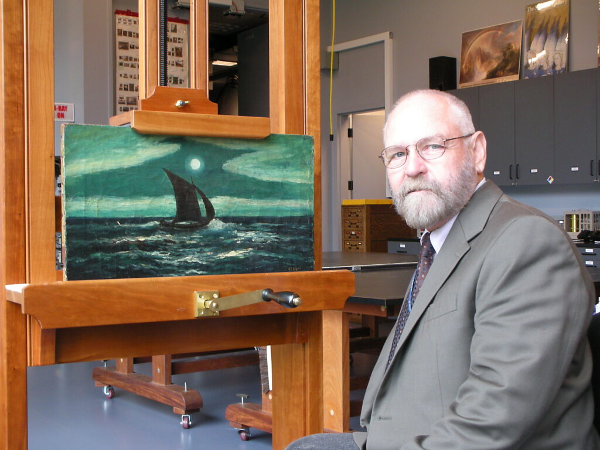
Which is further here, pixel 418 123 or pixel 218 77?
pixel 218 77

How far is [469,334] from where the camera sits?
3.93 ft

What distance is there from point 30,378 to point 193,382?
1.04 metres

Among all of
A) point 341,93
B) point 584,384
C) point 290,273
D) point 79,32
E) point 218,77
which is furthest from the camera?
point 218,77

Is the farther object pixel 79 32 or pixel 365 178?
pixel 365 178

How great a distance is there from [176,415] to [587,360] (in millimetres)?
2909

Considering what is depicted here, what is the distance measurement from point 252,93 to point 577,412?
899 cm

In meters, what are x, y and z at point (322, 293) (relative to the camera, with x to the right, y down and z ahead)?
(0.05, 0.14, 1.45)

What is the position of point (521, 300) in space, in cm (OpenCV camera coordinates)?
(34, 12, 111)

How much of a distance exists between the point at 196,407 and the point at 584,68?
475cm

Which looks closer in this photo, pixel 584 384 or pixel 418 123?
pixel 584 384

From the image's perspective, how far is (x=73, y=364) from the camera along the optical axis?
203 inches

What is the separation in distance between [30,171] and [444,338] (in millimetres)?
775

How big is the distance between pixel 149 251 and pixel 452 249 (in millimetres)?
551

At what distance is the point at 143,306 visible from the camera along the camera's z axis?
126cm

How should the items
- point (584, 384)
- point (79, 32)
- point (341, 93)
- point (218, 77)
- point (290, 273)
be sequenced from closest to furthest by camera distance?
point (584, 384), point (290, 273), point (79, 32), point (341, 93), point (218, 77)

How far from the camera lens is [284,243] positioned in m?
1.47

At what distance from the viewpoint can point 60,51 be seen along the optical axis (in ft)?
21.6

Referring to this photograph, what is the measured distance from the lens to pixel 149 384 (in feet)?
12.9

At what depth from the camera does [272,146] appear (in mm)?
1471

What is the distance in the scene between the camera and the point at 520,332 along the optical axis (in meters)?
1.09

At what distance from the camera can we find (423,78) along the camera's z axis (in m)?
7.84

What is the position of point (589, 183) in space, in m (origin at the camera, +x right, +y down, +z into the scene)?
(2.54, -0.37, 6.29)
